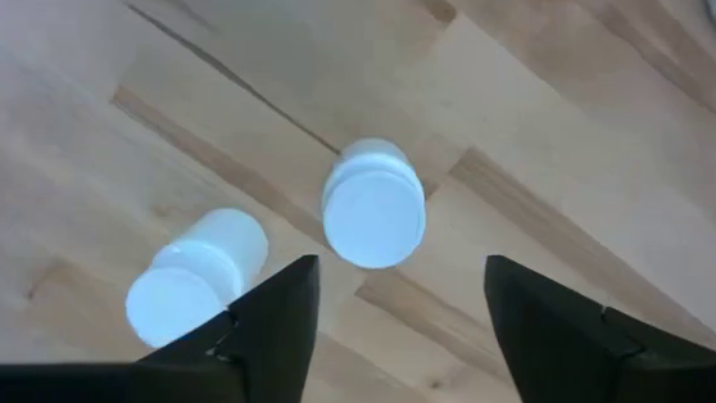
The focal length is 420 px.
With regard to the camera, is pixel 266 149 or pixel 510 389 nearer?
pixel 266 149

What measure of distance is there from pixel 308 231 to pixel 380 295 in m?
0.053

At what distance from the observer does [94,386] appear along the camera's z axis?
34mm

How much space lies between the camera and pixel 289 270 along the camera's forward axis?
0.312 feet

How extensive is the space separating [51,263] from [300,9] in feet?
0.616

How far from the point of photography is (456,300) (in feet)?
0.750

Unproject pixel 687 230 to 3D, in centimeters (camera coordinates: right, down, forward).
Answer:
(17.6, 1.5, 21.5)

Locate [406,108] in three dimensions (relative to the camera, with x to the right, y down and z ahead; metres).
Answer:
(0.024, -0.045, 0.203)

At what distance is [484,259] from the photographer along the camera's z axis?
8.74 inches

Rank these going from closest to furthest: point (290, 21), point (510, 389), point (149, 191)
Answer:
point (290, 21) < point (149, 191) < point (510, 389)

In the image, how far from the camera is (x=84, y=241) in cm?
22.5

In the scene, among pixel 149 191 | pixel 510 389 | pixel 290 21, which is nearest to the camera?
pixel 290 21

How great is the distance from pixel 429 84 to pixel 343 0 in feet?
0.179

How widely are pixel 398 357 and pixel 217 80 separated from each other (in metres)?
0.177

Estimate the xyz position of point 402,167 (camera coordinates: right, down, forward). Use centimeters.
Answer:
(1.6, -1.2, 14.9)

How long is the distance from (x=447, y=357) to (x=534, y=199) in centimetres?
10.3

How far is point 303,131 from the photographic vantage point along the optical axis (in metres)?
0.207

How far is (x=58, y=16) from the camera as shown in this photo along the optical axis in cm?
19.6

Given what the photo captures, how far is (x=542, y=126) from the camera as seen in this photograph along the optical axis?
0.203 meters

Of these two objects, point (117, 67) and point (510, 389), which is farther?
point (510, 389)

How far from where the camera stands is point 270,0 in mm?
192

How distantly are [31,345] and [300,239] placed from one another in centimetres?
17.0
